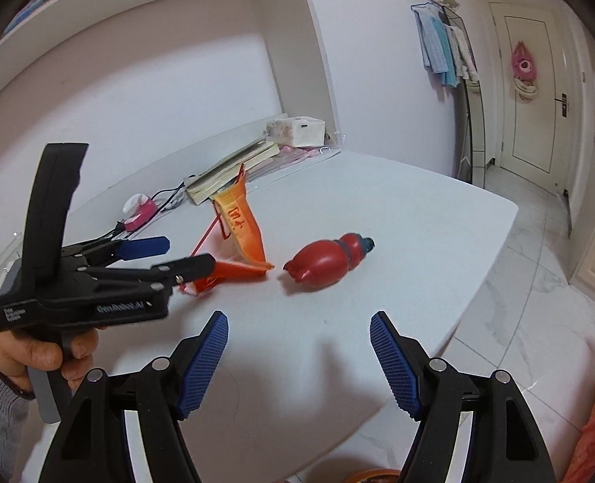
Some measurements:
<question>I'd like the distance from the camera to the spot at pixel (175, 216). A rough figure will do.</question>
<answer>About 433 mm from the camera.</answer>
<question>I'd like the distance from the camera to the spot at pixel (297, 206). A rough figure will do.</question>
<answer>About 350 mm from the camera.</answer>
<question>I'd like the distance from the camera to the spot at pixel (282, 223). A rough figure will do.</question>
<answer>About 322 mm from the camera.</answer>
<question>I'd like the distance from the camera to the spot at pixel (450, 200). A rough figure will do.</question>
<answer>About 287 mm from the camera.</answer>
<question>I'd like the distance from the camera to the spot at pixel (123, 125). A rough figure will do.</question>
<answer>About 409 mm from the camera.</answer>
